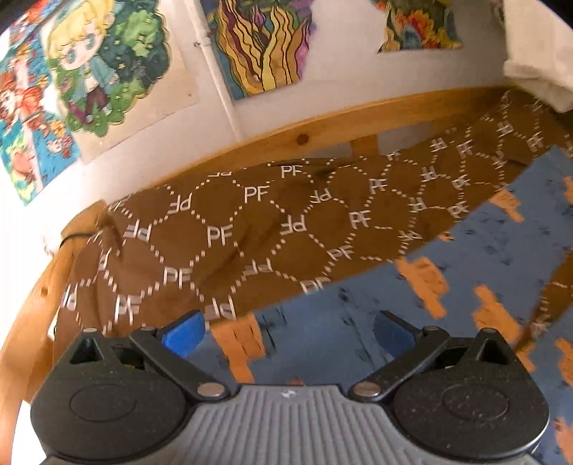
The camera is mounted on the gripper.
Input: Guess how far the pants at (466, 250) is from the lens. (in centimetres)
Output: 25.9 cm.
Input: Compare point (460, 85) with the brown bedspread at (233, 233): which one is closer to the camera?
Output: The brown bedspread at (233, 233).
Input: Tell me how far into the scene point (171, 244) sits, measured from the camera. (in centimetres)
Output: 27.9 cm.
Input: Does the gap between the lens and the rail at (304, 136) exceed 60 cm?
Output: No.
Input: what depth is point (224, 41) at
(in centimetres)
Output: 33.0 cm.
